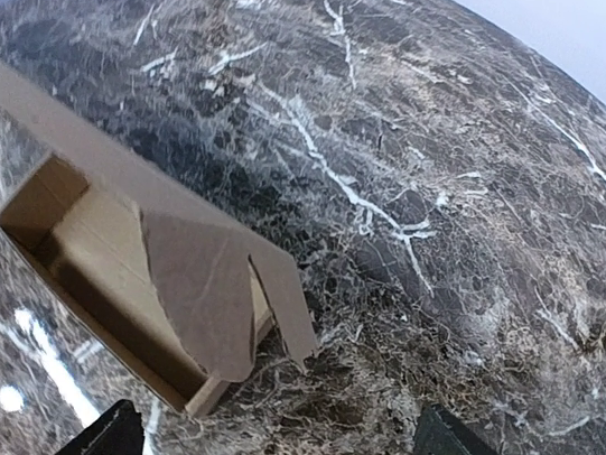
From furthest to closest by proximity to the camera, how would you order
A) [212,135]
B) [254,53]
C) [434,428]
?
[254,53] → [212,135] → [434,428]

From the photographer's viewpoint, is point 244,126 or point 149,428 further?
point 244,126

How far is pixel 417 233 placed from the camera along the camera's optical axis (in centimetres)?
26.7

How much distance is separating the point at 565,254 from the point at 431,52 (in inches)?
9.88

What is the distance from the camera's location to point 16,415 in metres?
0.181

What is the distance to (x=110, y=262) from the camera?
0.239 meters

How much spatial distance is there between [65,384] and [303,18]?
0.415 metres

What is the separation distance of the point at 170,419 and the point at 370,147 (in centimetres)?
24.4

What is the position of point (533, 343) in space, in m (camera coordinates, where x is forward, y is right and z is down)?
(0.233, 0.166, 0.082)

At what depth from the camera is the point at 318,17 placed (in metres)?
0.392

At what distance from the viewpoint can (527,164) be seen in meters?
0.311

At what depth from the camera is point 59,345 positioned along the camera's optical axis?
208 mm

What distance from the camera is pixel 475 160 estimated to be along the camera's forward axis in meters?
0.305

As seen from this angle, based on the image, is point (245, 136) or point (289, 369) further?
point (245, 136)

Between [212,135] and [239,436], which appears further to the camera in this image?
[212,135]

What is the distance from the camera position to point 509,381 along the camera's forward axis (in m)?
0.219

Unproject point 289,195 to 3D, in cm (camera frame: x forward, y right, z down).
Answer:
(27.4, -1.0, -2.3)

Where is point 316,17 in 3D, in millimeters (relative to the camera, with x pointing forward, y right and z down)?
(392, 18, -238)

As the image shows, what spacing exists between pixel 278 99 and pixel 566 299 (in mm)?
291

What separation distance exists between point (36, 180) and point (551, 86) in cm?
52.7

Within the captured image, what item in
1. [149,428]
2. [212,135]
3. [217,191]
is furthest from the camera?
[212,135]

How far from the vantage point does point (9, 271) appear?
8.94 inches

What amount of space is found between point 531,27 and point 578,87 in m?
0.106
